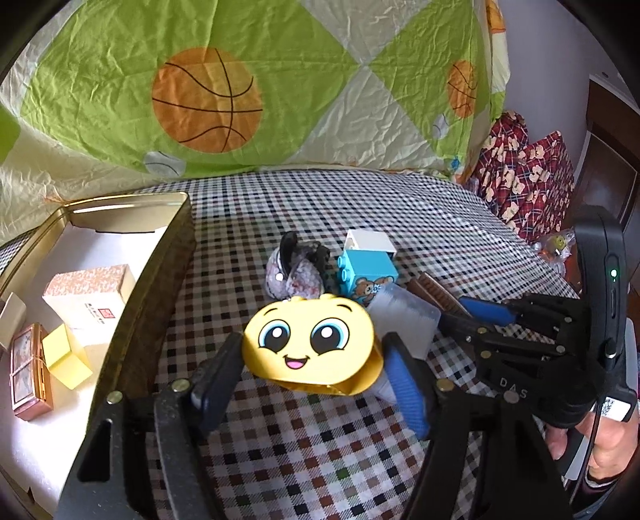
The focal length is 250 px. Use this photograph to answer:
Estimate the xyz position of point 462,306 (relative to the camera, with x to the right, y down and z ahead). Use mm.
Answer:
(129, 29, 183)

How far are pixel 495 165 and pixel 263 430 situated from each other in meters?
0.856

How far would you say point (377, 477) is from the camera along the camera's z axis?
0.316 ft

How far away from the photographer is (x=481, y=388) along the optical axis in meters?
0.142

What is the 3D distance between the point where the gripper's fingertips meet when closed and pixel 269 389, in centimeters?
4.3

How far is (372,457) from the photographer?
106 mm

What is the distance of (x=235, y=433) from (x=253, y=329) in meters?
0.062

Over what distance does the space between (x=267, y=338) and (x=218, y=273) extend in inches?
4.42

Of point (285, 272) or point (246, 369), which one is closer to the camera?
point (246, 369)

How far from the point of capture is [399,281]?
0.732 ft

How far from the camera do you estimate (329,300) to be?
110 millimetres

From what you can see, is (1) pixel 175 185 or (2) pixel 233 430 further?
(1) pixel 175 185

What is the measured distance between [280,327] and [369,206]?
10.86 inches

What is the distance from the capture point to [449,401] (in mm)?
64

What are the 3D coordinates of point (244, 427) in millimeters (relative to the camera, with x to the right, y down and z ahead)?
(-38, 84, 112)

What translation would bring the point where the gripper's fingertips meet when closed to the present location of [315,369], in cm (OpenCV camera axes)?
(0.1, 0.3, -4.0)

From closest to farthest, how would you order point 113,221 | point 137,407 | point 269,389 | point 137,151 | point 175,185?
point 137,407 → point 269,389 → point 113,221 → point 137,151 → point 175,185

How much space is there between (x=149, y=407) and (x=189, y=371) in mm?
70

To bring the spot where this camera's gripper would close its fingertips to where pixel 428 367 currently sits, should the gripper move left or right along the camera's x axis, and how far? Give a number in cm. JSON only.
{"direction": "right", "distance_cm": 4.6}

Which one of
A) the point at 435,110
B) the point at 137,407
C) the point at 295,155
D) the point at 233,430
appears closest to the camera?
the point at 137,407

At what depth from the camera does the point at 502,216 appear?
626 mm

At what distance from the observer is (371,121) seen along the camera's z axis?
367 millimetres

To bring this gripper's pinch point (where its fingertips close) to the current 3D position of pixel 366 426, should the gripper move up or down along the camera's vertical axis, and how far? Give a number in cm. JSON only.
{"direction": "down", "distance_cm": 5.5}

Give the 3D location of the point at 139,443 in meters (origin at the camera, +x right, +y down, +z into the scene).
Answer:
(-0.063, 0.062, 0.055)

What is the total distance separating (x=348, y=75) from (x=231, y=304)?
0.373 metres

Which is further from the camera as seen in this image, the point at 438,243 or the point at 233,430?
the point at 438,243

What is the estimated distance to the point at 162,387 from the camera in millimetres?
118
